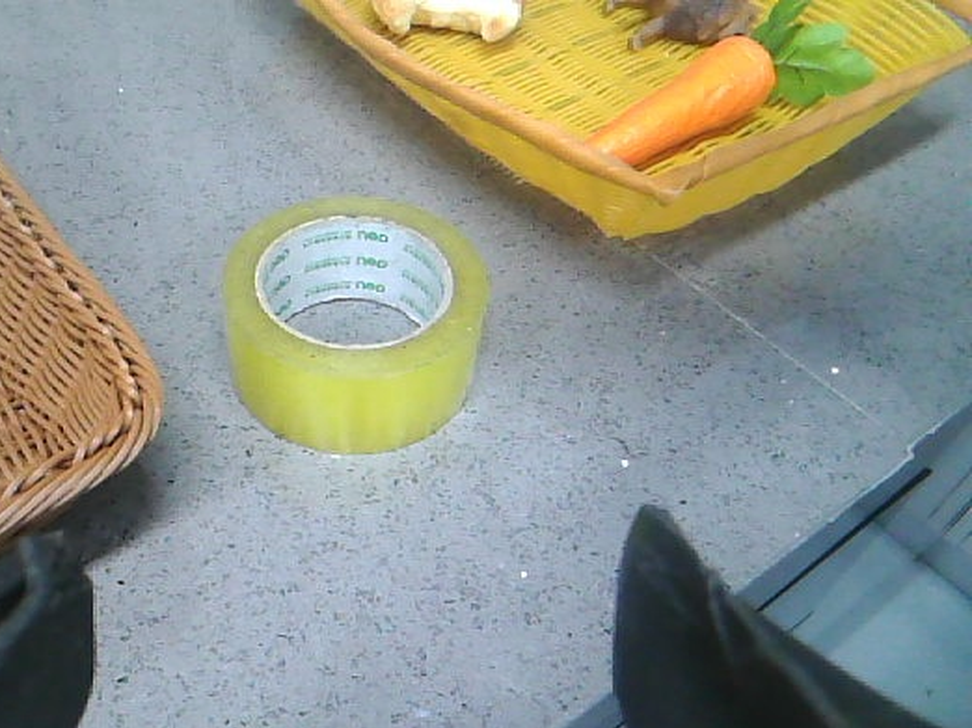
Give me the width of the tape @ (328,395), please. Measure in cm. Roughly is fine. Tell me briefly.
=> For the tape @ (328,395), the width is 10 cm.
